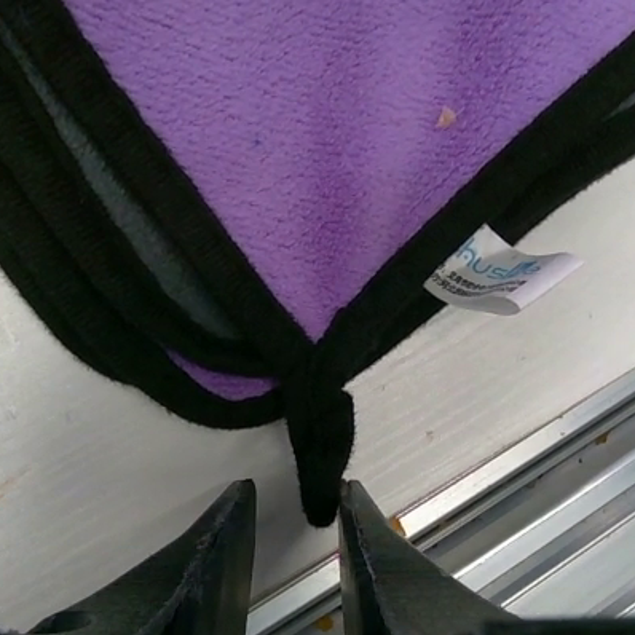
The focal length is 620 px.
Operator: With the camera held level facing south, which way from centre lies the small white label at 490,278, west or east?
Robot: west
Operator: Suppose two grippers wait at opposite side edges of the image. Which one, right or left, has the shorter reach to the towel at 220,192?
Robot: left
